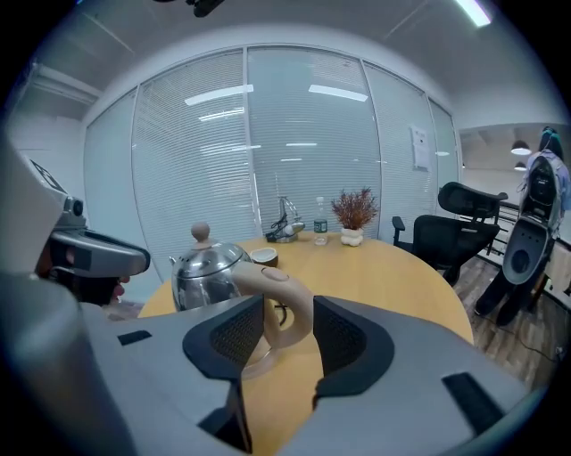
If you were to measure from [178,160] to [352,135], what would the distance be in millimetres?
1340

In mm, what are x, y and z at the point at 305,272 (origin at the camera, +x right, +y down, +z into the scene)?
(67, 142, 432)

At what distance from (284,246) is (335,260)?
0.897ft

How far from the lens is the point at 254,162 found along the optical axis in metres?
0.867

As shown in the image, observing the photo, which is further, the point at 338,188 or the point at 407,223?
the point at 407,223

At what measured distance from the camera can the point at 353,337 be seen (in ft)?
0.197

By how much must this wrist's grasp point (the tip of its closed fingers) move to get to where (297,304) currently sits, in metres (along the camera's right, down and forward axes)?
(0.019, 0.023, 0.020)

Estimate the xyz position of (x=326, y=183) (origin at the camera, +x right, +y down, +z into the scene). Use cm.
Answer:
(30.4, -34.0, 95.5)

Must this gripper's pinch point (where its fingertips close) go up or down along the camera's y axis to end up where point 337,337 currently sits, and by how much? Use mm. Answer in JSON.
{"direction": "down", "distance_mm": 22}

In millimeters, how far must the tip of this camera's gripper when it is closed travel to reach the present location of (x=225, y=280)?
63

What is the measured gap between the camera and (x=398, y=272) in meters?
0.349

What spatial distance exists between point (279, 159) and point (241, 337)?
38.62 inches

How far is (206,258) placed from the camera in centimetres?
13.6

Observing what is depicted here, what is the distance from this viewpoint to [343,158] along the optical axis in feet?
3.017

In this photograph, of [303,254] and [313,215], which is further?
[313,215]

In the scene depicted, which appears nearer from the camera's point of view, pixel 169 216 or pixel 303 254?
pixel 303 254

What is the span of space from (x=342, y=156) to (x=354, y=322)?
1.121 m

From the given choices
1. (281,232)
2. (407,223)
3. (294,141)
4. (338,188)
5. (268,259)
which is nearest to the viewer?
(268,259)

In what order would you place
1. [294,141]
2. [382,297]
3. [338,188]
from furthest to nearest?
[338,188]
[294,141]
[382,297]

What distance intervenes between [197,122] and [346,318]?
125.2 centimetres

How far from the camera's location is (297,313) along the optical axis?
12.9cm

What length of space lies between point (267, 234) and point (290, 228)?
6.46 inches

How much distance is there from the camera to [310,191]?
0.959 metres

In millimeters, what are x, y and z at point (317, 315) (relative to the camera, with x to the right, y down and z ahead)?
(27, 72, 100)

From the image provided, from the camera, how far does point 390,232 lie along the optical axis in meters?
1.129

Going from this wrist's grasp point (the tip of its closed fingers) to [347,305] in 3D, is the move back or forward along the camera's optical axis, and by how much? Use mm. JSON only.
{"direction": "back", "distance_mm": 19}

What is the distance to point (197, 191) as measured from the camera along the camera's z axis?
850 millimetres
